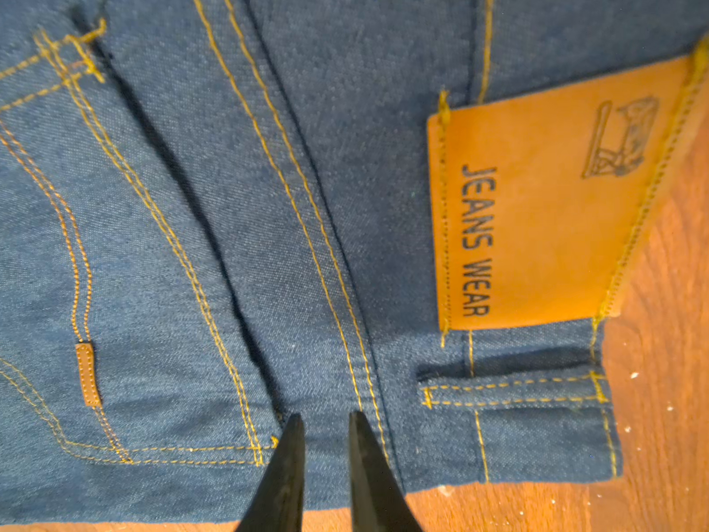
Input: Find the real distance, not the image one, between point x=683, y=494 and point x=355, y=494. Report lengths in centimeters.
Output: 17.3 centimeters
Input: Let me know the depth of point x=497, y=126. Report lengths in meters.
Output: 0.083 meters
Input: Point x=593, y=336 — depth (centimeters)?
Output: 11.4 centimeters
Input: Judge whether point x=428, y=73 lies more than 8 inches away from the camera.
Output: Nope
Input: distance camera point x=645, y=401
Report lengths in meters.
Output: 0.135 meters
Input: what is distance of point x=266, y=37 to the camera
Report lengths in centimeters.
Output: 7.7 centimeters
